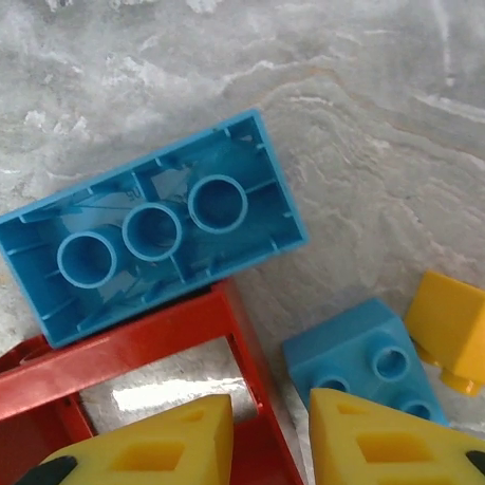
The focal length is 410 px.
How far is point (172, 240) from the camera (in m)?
0.11
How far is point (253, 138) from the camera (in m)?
0.10
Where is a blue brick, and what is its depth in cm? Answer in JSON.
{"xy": [196, 211], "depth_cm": 9.3}
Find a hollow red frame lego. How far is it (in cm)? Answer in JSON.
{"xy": [17, 411], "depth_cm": 8.7}
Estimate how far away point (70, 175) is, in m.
0.11
